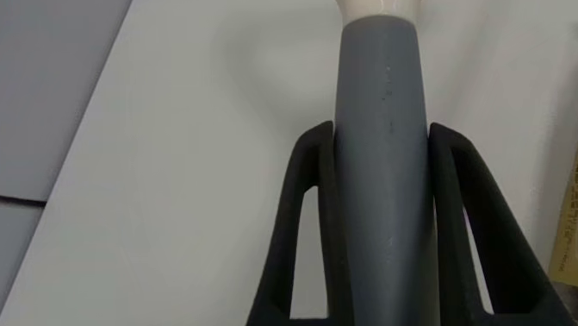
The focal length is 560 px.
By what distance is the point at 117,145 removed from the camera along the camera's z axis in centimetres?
24.8

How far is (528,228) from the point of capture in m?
0.178

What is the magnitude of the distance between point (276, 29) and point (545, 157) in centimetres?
11.6

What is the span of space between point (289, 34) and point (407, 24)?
101 mm

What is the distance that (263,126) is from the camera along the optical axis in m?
0.222

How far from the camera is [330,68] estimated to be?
0.709ft

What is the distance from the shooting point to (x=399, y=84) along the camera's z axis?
0.123 m

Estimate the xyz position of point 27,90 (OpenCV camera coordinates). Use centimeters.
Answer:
(-10.2, -2.9, 23.0)

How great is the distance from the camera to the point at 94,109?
25.6cm

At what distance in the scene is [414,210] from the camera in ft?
0.368

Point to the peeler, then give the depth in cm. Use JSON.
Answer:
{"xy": [382, 108], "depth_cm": 12.0}

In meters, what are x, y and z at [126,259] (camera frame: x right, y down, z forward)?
(-0.066, 0.040, 0.235)

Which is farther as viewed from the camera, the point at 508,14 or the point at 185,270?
the point at 185,270

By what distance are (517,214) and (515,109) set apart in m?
0.037

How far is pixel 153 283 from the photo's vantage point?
22.8 cm

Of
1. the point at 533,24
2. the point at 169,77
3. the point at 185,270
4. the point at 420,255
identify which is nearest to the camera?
the point at 420,255

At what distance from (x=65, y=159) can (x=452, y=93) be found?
171 mm

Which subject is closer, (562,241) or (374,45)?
(374,45)
